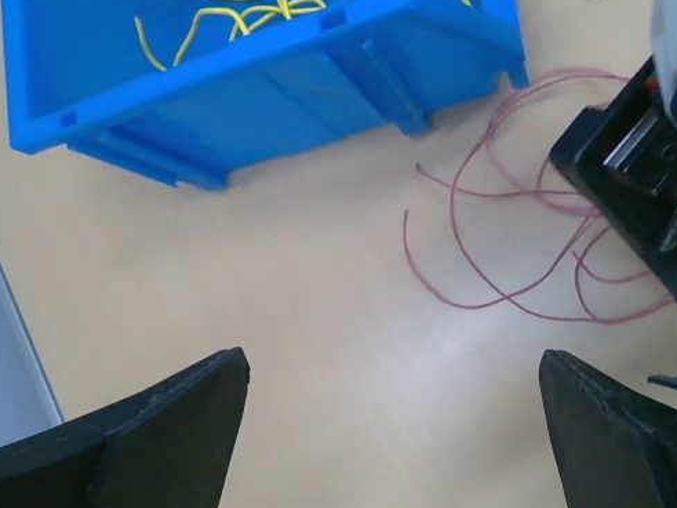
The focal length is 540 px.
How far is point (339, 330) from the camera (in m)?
0.314
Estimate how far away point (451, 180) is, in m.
0.300
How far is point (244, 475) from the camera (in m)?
0.326
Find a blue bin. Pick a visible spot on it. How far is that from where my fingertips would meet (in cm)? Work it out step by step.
Where the fingertips would meet: pixel (392, 359), depth: about 14.9 cm
Blue bin: pixel (396, 51), depth: about 22.7 cm
Forward = object depth - fingertip depth = 22.7 - 14.9 = 7.8 cm
Right of the fingertips: about -0.1 cm
Down from the fingertips: about -12.1 cm
Total distance = sqrt(forward^2 + right^2 + down^2) = sqrt(7.8^2 + (-0.1)^2 + (-12.1)^2) = 14.4 cm
